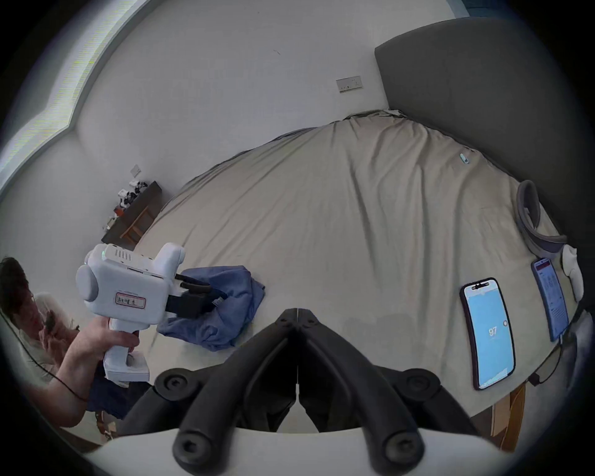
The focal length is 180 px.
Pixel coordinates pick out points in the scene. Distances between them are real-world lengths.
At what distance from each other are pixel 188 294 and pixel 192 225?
0.56m

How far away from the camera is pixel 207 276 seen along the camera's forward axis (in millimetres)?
295

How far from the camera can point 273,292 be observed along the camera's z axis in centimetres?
31.4

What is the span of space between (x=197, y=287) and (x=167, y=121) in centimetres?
163.9

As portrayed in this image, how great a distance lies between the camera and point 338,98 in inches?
38.55

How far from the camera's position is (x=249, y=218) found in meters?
0.52

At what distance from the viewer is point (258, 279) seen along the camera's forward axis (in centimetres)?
34.8

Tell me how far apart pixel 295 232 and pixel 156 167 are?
72.61 inches

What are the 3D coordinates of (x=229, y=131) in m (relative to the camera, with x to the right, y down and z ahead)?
(-0.541, -0.847, 1.164)

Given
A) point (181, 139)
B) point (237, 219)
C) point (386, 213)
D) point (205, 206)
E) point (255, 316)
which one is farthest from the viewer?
point (181, 139)

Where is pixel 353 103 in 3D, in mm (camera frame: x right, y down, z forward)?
(406, -982, 991)

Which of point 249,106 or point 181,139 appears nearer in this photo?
point 249,106

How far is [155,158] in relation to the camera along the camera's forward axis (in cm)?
125.2

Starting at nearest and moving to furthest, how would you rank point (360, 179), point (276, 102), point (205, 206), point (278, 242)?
point (278, 242)
point (360, 179)
point (205, 206)
point (276, 102)

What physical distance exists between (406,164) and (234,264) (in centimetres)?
55.9

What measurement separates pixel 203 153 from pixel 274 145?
2.259 feet

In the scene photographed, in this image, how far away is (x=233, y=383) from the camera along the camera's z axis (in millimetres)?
45

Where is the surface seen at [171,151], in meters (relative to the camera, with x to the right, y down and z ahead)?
(-1.158, -0.806, 1.224)

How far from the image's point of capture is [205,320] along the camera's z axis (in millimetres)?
247

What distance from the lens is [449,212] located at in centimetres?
27.4

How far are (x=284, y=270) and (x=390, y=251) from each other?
203mm

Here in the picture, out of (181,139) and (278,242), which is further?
(181,139)

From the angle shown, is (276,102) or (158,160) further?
(158,160)
